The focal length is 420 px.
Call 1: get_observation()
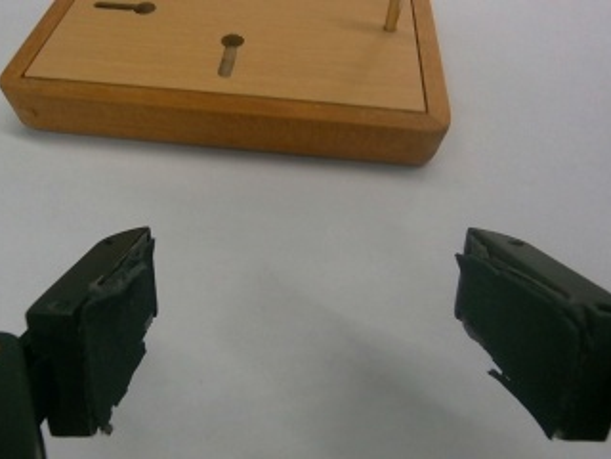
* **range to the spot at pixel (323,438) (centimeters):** 11.8
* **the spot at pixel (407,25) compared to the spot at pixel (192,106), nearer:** spot at pixel (192,106)
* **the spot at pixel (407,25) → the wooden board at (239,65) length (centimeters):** 8.1
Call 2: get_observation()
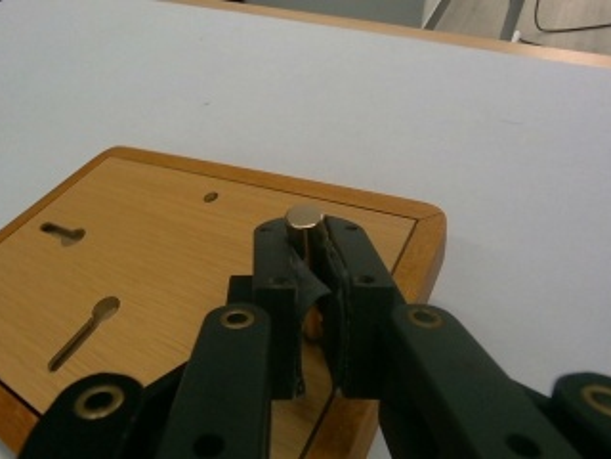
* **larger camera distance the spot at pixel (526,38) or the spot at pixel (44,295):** spot at pixel (526,38)
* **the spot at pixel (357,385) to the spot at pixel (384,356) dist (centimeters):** 0.8
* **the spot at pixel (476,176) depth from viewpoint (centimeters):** 21.4
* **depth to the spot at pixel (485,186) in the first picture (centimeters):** 17.5
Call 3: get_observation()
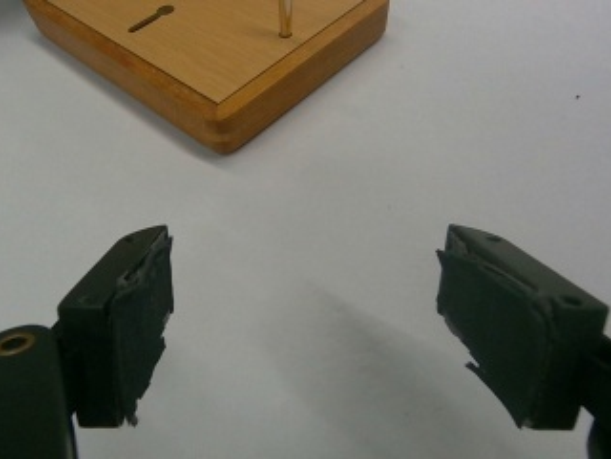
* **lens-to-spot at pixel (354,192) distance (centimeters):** 16.5
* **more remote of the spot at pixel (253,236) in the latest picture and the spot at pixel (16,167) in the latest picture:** spot at pixel (16,167) in the latest picture
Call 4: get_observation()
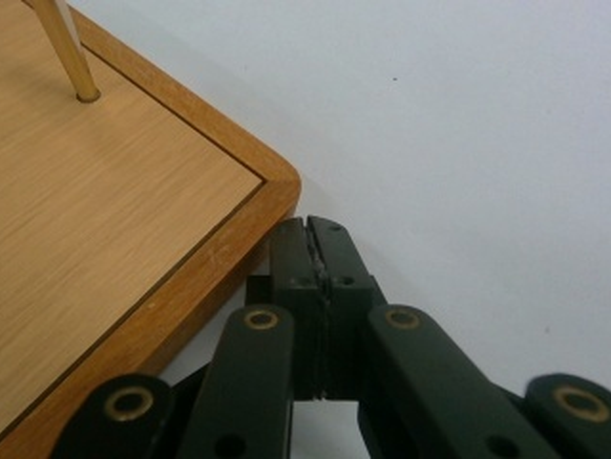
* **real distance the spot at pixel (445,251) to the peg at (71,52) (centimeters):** 11.4
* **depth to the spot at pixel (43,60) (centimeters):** 10.9
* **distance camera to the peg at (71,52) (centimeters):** 9.3
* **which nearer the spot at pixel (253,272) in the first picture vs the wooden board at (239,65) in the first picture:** spot at pixel (253,272) in the first picture
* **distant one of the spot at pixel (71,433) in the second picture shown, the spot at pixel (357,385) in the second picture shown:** spot at pixel (357,385) in the second picture shown
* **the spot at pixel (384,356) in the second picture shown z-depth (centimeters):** 7.8
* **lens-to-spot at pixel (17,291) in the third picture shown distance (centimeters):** 14.4
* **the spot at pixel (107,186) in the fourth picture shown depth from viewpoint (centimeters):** 9.4
